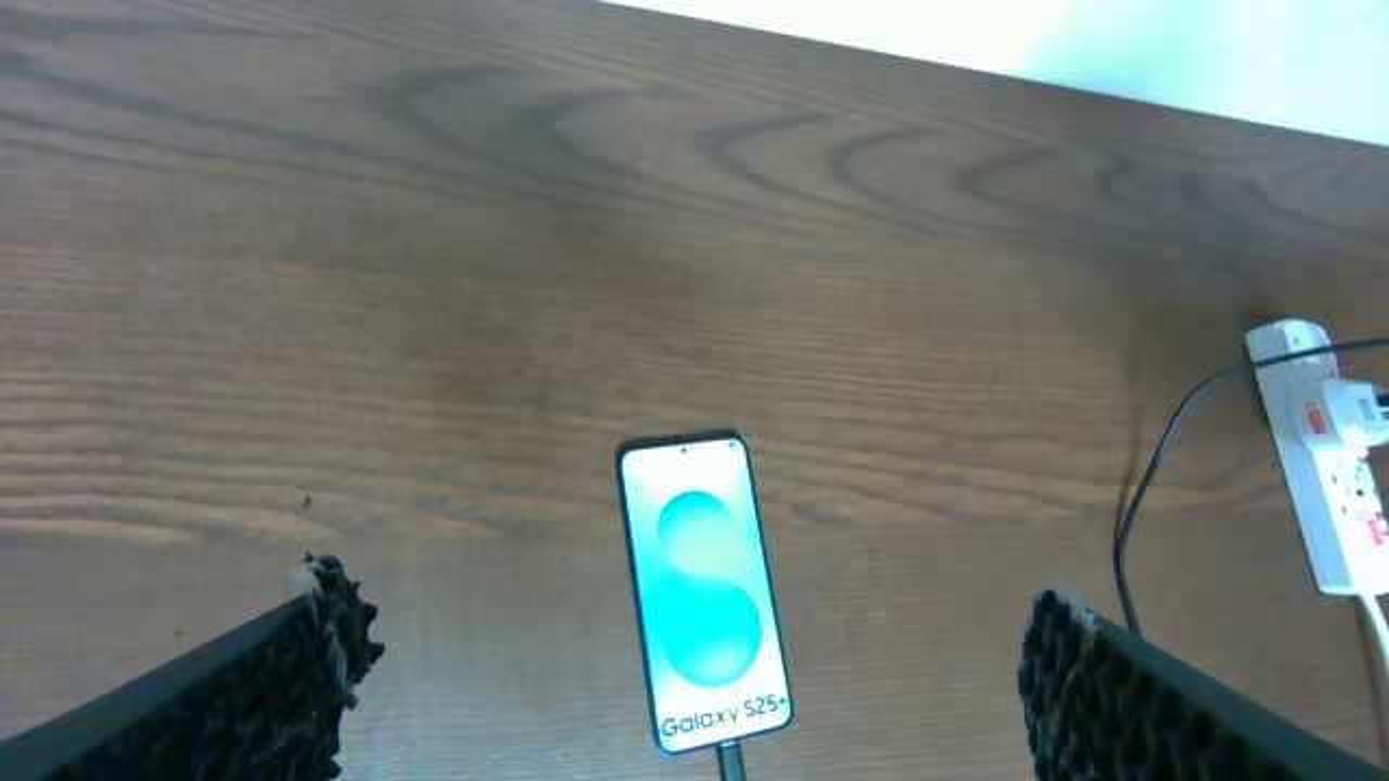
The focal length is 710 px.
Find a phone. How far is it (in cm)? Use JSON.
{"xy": [697, 549], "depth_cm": 38.0}
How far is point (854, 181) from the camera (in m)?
0.489
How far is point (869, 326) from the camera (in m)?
0.459
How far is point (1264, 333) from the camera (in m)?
0.542
